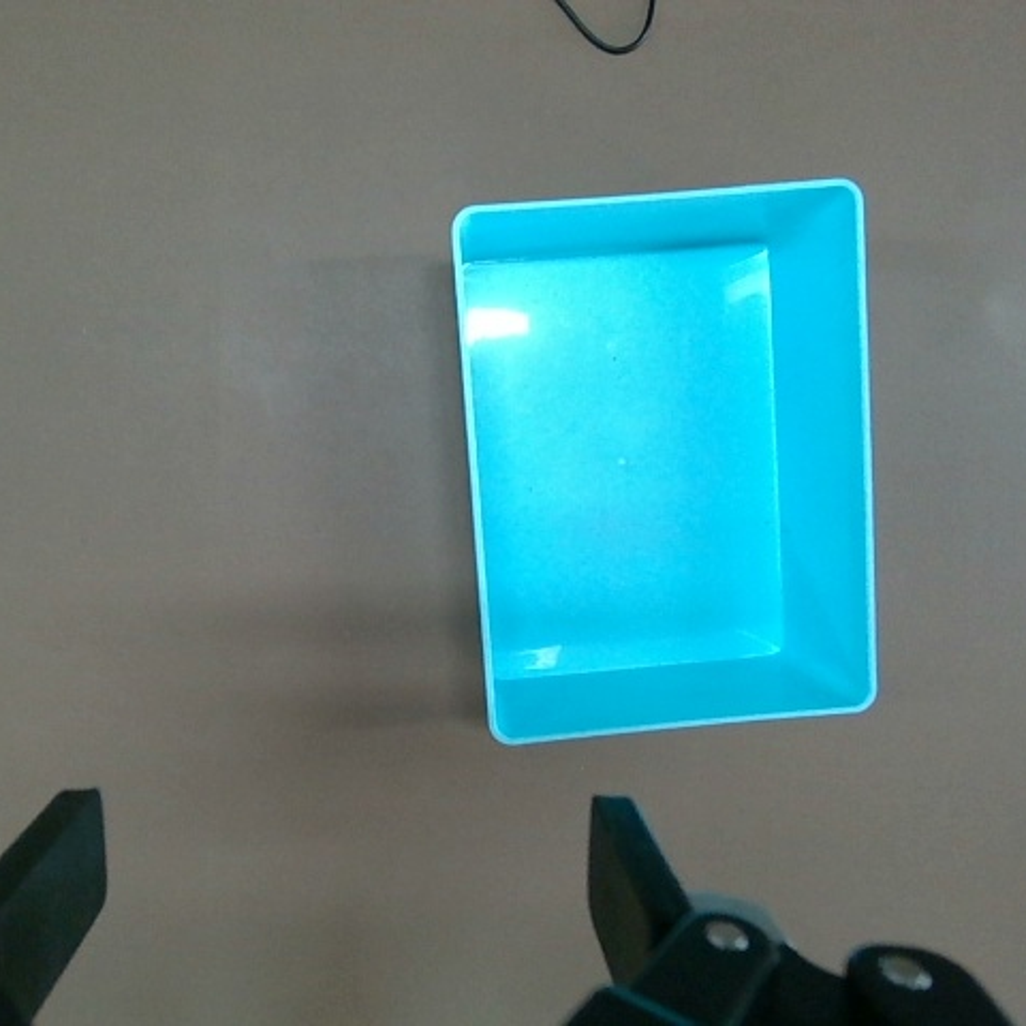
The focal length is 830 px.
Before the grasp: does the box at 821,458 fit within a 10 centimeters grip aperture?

no

